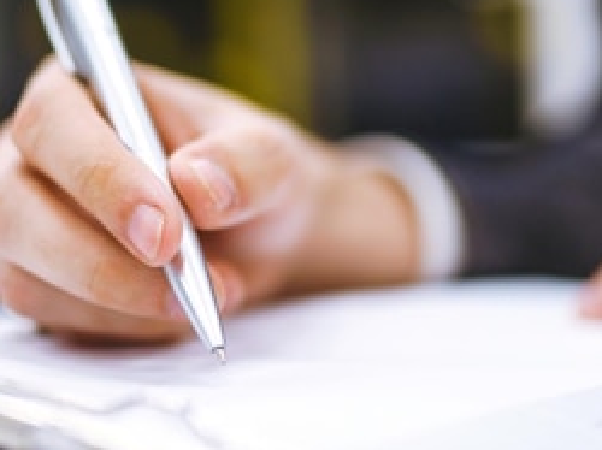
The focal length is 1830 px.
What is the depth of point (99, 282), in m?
0.431
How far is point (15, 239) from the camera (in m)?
0.451
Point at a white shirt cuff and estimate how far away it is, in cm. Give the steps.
Position in the image: (422, 200)
Endpoints: (384, 135), (458, 270)
Size in the image = √((458 − 384)² + (270 − 135)²) = 154 px
Actual size ≈ 5.5 cm
Distance from the camera = focal length × actual size / size in the image = 1830 × 5.5 / 154 = 65.4 cm
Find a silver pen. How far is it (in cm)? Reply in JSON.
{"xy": [111, 87], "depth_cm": 44.8}
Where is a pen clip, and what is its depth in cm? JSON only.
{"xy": [49, 8], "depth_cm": 47.4}
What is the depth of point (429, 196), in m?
0.654
